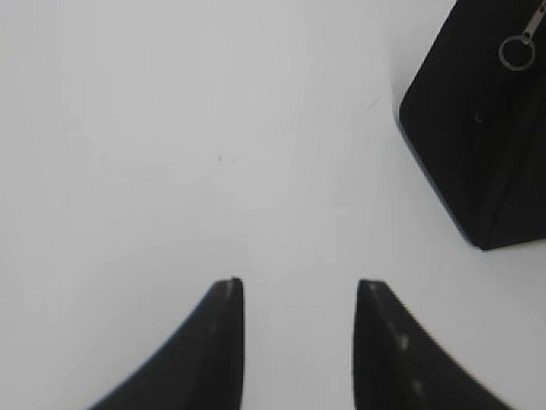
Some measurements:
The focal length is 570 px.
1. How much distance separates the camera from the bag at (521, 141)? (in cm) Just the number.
35.4
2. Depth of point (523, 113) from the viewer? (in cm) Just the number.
34.7
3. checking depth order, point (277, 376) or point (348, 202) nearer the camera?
point (277, 376)
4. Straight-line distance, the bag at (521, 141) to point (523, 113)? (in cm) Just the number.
1.8
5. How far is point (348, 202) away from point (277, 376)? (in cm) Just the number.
14.5
